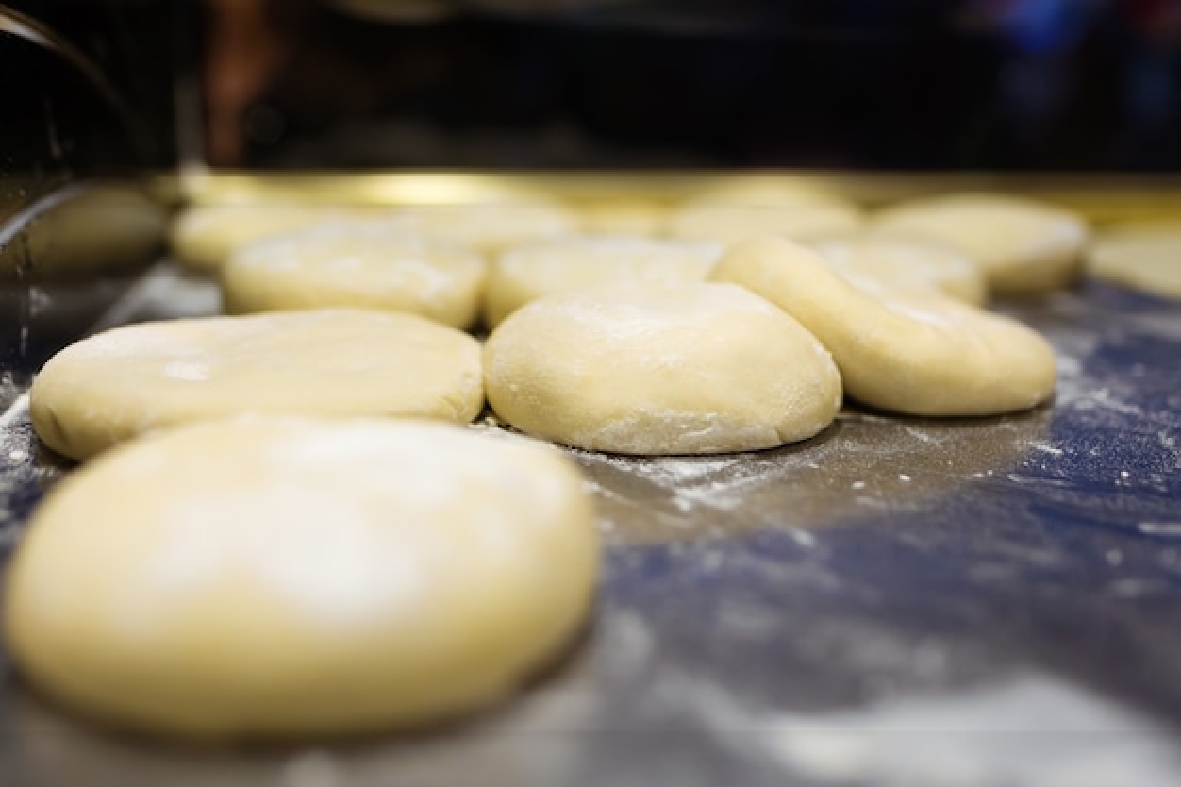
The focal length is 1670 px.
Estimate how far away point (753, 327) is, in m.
0.48
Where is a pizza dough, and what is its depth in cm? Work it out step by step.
Position in the image: (253, 374)
Edge pixels: (31, 389), (480, 351)
Apparent size = sqrt((480 - 31)**2 + (389 - 351)**2) = 451 px
Physical size ~ 12.5 cm
Depth = focal length * physical size / apparent size = 1670 * 12.5 / 451 = 46.3 cm
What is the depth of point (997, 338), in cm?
51.7
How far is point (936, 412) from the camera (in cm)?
51.0
